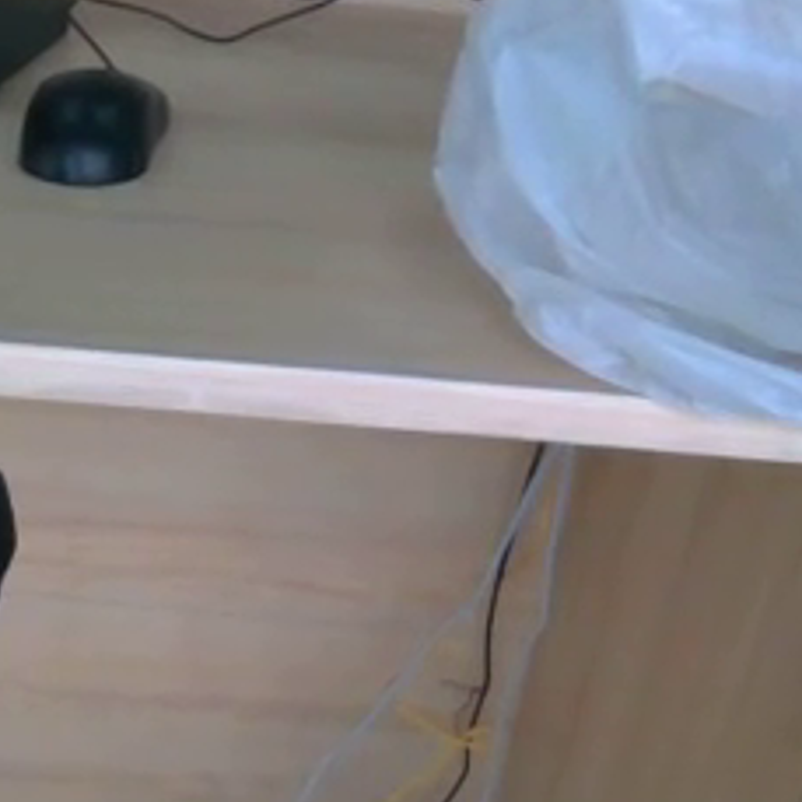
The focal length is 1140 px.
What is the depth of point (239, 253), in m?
0.394
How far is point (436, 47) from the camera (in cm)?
65.2
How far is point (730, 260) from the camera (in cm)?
29.1
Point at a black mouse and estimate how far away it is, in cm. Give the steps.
Position in the image: (99, 113)
Opposite edges: (22, 127), (166, 127)
Span in the image = 166 - 22 = 144 px
True span ≈ 5.7 cm
Distance from the camera = focal length * true span / span in the image = 1140 * 5.7 / 144 = 45.1 cm
